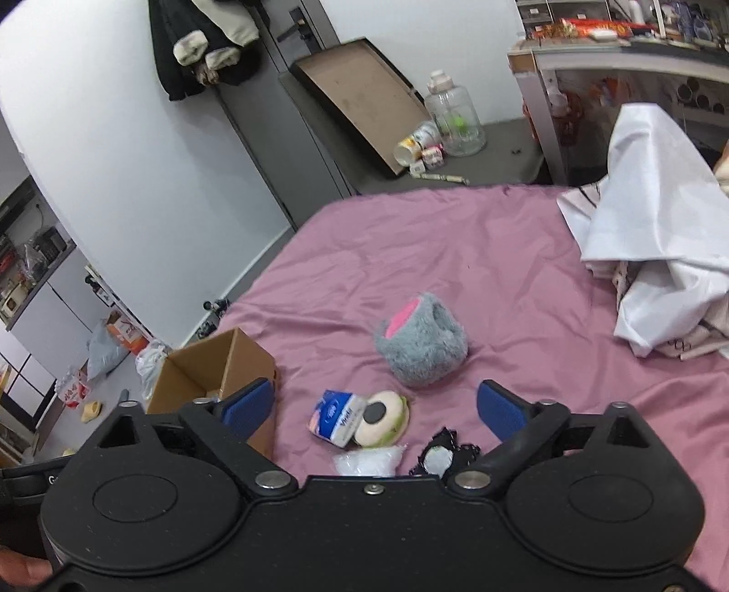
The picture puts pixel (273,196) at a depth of 5.6 feet.
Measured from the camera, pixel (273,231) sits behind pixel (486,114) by 2.8 feet.
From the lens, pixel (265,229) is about 5.6 feet away.
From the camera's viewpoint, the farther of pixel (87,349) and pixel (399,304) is pixel (87,349).
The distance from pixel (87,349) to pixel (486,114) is 9.1 feet.
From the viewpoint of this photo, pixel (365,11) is 2.6 feet away.
